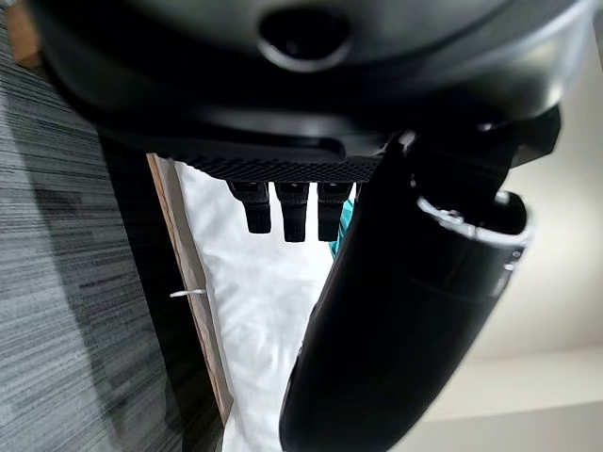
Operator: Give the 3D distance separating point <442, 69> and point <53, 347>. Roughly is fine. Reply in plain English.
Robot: A straight line from point <442, 69> to point <53, 347> would be 86 centimetres long.
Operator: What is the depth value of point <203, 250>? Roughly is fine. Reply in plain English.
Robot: Point <203, 250> lies at roughly 62 centimetres from the camera.
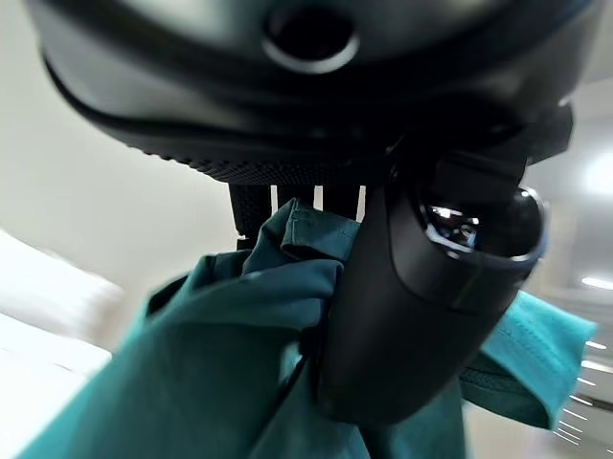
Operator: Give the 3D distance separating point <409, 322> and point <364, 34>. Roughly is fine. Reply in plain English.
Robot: A straight line from point <409, 322> to point <364, 34> would be 6 centimetres long.
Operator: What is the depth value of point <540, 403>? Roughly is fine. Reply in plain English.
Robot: Point <540, 403> lies at roughly 10 centimetres from the camera.
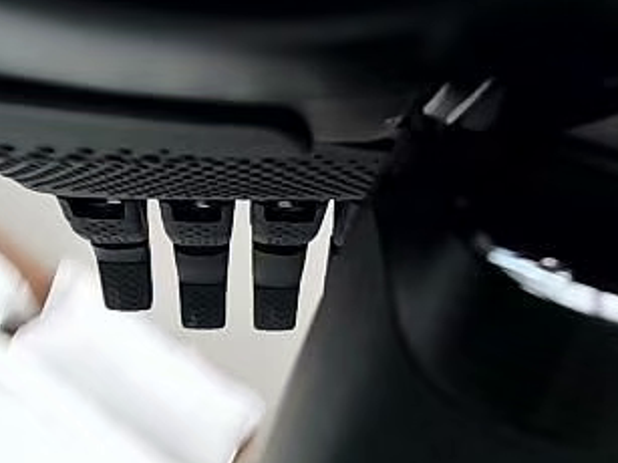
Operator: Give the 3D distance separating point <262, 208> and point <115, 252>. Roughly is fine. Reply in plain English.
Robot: A straight line from point <262, 208> to point <115, 252> would be 5 centimetres long.
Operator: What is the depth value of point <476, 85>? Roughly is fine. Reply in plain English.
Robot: Point <476, 85> lies at roughly 6 centimetres from the camera.
